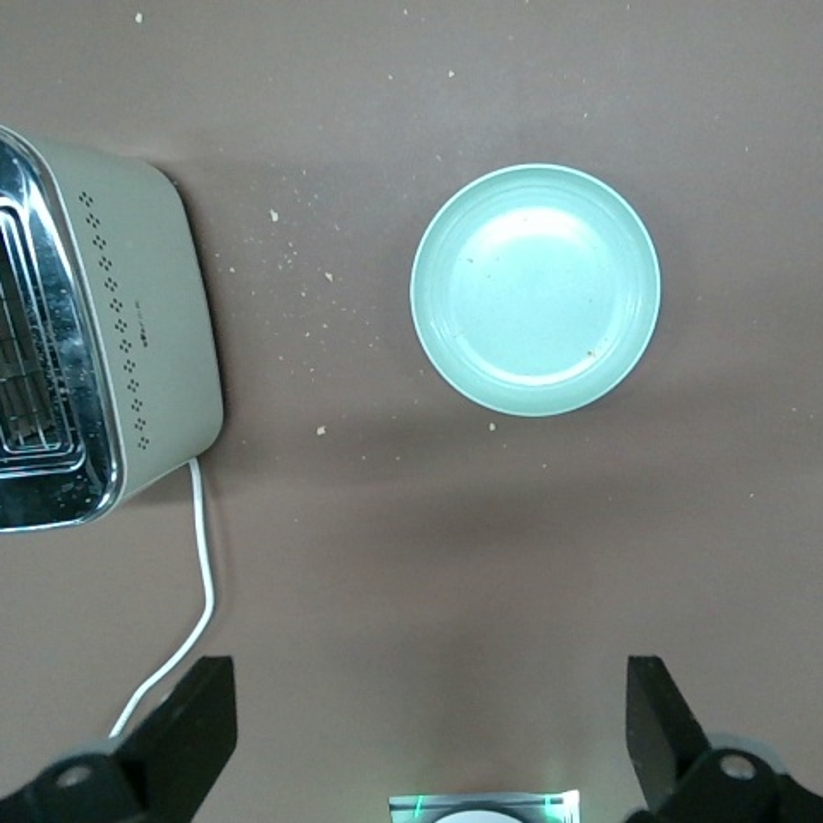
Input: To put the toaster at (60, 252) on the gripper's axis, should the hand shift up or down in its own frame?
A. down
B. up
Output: B
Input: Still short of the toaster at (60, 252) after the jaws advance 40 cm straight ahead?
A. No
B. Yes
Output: A
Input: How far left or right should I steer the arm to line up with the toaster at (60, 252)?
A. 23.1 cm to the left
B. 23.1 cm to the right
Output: A
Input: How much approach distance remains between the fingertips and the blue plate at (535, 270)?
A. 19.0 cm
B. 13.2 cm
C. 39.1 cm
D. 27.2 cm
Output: C
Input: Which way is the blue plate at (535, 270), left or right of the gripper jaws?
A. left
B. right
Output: B
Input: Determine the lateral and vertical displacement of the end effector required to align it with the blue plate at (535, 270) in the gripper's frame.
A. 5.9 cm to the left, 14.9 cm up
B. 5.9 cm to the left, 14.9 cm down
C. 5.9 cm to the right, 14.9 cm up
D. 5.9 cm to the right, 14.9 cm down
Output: C
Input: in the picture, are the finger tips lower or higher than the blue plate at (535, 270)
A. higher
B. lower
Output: B
